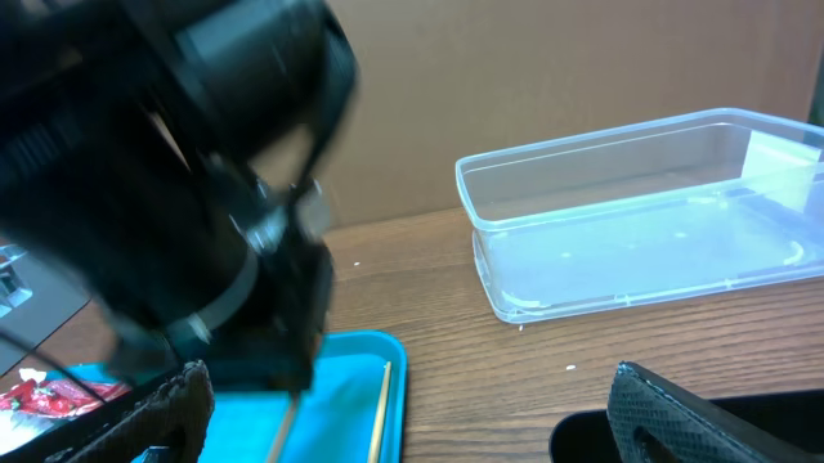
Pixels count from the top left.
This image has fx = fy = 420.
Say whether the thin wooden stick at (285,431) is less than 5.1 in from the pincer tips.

no

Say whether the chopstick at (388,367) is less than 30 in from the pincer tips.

yes

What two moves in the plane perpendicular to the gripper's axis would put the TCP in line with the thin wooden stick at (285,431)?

3.7 in to the left and 7.9 in down

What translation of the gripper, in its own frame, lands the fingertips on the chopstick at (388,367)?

0.7 in to the left, 7.0 in down and 7.7 in forward

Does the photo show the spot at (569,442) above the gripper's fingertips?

no

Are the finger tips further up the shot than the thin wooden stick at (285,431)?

yes

